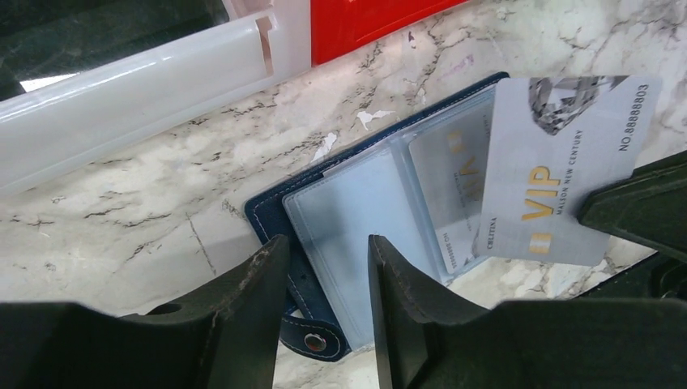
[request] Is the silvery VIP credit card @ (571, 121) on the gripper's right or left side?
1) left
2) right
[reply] 2) right
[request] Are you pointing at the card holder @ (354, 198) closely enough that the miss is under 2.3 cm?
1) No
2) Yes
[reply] 2) Yes
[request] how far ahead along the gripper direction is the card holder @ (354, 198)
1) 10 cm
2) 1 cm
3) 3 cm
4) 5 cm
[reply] 3) 3 cm
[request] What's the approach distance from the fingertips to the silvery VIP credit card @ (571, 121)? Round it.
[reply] 3 cm
